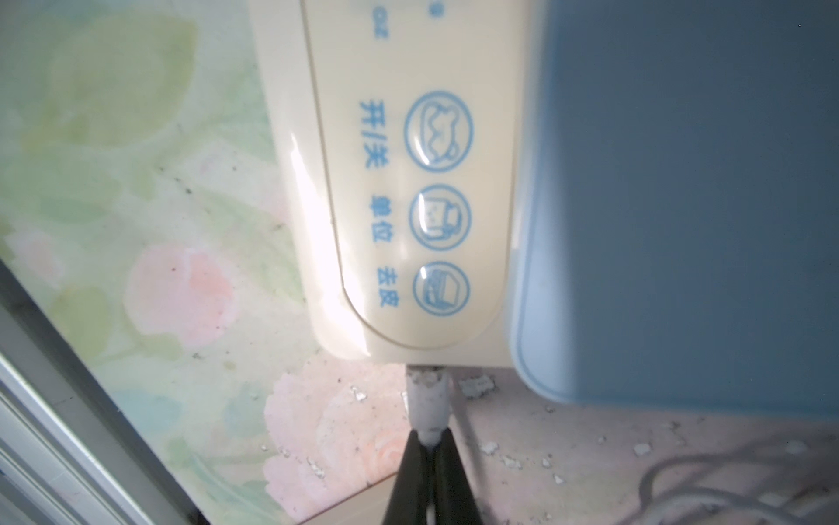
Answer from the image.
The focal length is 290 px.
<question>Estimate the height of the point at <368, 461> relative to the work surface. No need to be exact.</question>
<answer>It's 0 centimeters up.</answer>
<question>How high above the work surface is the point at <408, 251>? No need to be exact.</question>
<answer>Its height is 2 centimeters.</answer>
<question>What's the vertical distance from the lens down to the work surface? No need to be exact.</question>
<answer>The camera is at 8 centimeters.</answer>
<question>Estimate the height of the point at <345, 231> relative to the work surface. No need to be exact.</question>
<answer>Its height is 2 centimeters.</answer>
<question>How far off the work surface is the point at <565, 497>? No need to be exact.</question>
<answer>It's 0 centimeters up.</answer>
